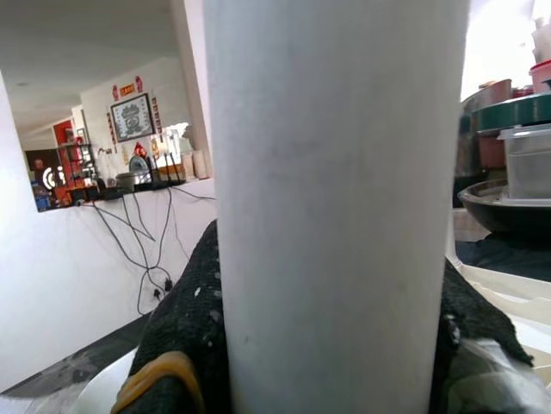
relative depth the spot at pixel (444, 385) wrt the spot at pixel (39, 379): -39.6 centimetres.
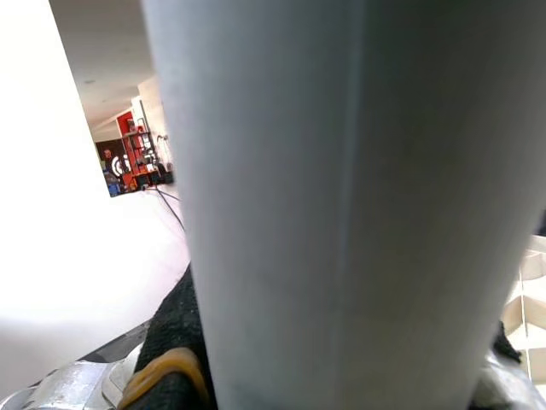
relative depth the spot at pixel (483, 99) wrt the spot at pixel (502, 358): -2.3 centimetres.
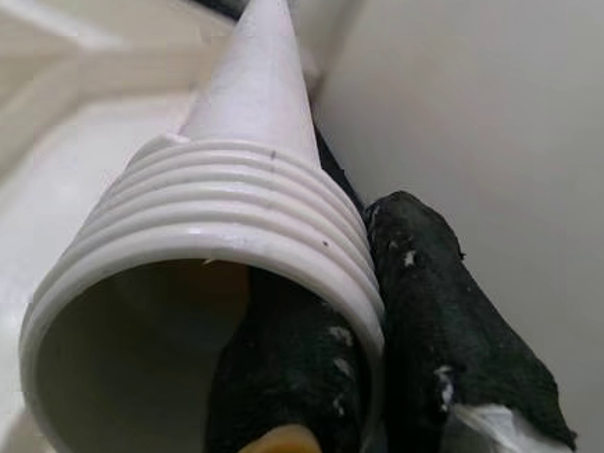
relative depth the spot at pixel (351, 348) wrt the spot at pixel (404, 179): -32.0 centimetres.
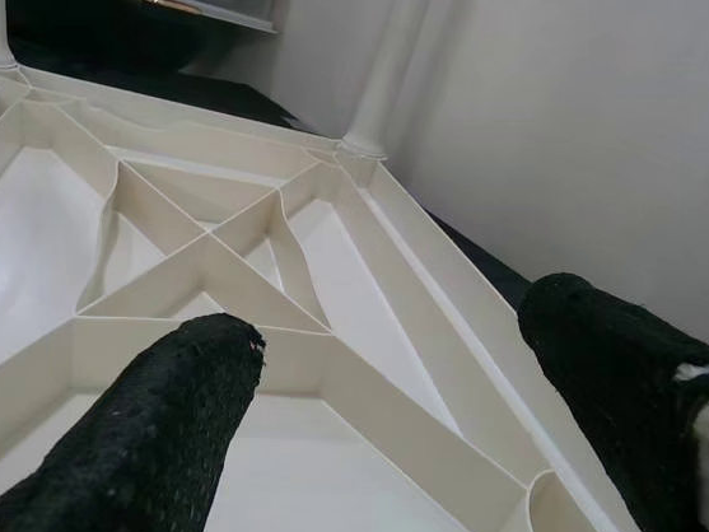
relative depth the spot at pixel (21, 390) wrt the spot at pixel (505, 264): -27.9 centimetres.
